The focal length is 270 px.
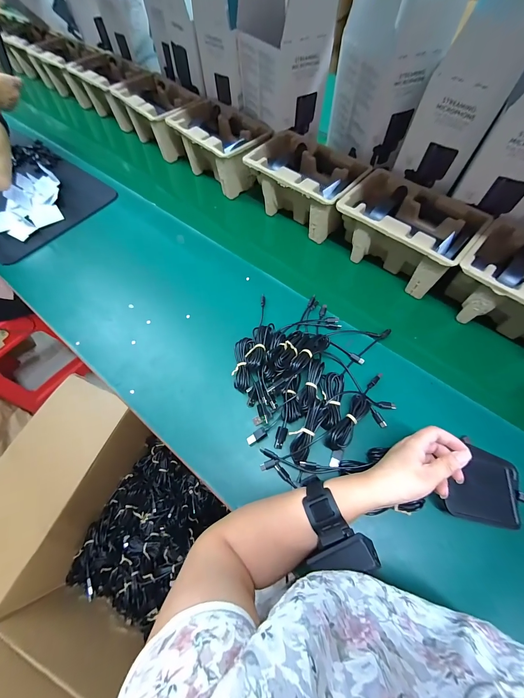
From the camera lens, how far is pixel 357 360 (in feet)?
1.483

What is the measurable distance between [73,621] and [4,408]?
780 mm

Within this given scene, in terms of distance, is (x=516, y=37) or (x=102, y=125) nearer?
(x=516, y=37)

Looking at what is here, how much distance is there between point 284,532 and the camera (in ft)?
0.995

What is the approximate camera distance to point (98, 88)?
0.746 meters

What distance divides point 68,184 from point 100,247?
0.861ft

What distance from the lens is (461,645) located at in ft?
0.655

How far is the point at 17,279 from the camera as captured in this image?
56.7cm

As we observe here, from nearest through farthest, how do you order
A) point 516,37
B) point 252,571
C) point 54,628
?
1. point 252,571
2. point 516,37
3. point 54,628

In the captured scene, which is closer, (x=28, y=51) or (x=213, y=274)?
(x=213, y=274)

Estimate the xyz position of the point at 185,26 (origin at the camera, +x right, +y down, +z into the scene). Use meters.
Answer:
(-0.169, -0.712, 0.605)

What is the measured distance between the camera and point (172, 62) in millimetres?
710

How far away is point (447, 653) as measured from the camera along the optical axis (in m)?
0.197

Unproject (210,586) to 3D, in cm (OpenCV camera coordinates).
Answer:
(-4.6, 21.1, 24.3)

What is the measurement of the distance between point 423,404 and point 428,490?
0.523 feet

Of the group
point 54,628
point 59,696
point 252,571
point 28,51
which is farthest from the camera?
point 28,51

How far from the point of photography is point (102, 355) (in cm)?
47.9

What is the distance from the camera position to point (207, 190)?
73.9 centimetres

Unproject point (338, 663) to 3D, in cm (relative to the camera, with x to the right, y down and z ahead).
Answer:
(4.9, 20.2, 17.6)

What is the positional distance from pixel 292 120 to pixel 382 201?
27.4 cm

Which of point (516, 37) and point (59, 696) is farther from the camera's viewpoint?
point (59, 696)

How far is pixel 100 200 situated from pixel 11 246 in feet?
0.712

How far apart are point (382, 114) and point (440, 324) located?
0.417m
